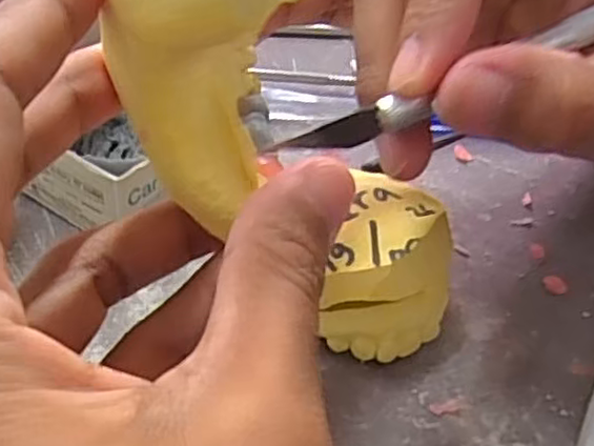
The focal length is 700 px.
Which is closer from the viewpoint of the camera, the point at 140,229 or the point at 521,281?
the point at 140,229

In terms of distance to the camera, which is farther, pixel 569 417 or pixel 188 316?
pixel 569 417

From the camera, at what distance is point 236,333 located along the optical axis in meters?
0.110

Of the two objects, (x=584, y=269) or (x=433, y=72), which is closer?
(x=433, y=72)

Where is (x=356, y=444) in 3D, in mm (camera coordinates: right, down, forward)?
(16, 60, 192)

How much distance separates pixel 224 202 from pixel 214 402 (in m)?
0.049

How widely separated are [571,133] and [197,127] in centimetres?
7.8

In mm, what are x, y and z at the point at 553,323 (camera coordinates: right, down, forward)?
(80, 31, 227)

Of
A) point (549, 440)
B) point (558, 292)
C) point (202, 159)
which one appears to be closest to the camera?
point (202, 159)

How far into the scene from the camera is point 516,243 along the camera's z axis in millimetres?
249

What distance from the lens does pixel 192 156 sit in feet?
0.454

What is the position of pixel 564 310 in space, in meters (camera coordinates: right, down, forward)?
(0.084, 0.028, 0.232)

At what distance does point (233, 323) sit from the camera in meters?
0.112

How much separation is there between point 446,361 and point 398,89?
0.311ft

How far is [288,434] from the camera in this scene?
98 mm

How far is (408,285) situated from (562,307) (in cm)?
6.4

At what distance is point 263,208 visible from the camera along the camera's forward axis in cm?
12.6

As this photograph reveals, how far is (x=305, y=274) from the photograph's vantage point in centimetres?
11.9

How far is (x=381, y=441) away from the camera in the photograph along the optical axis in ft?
0.636

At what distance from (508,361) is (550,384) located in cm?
1.3

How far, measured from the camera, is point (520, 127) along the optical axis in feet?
0.500

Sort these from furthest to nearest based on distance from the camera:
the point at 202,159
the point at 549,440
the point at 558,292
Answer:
the point at 558,292 > the point at 549,440 > the point at 202,159
